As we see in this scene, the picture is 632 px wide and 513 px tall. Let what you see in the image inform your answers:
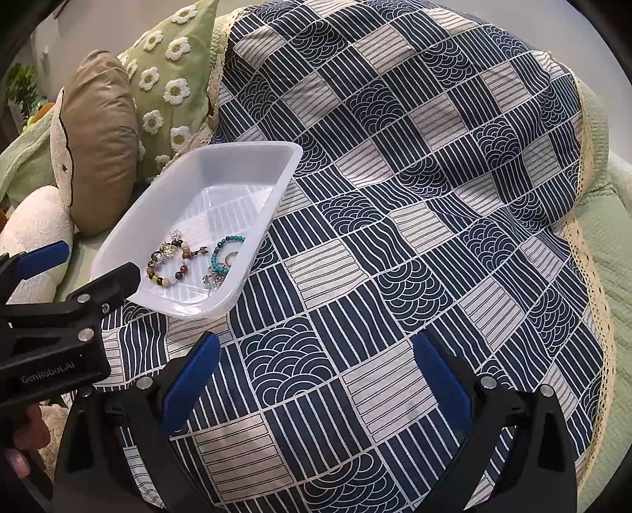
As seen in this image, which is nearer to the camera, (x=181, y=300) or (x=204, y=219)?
(x=181, y=300)

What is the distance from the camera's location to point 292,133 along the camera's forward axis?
0.37 meters

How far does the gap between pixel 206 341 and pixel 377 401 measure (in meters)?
0.16

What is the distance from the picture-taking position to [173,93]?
0.27m

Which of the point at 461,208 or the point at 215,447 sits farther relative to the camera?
the point at 461,208

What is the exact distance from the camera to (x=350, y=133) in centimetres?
35.5

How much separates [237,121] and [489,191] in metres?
0.46

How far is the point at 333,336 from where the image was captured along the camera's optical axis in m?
0.22

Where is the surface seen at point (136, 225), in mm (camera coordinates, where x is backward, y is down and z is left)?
(-262, -50, 240)

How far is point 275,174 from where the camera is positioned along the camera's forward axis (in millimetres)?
359

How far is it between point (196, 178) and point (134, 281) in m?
0.31

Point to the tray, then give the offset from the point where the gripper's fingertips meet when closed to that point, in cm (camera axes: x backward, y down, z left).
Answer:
(272, 197), offset (-11.8, -10.5, 4.5)

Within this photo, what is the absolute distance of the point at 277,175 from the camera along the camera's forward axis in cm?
35.8

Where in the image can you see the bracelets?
(173, 264)

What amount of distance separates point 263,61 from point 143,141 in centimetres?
25.5

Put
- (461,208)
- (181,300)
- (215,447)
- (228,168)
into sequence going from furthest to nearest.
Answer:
(228,168) > (461,208) > (181,300) > (215,447)

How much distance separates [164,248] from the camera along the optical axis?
290 millimetres

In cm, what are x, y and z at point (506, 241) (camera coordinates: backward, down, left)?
(-26.6, -3.0, -27.1)

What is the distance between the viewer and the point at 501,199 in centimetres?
32.1
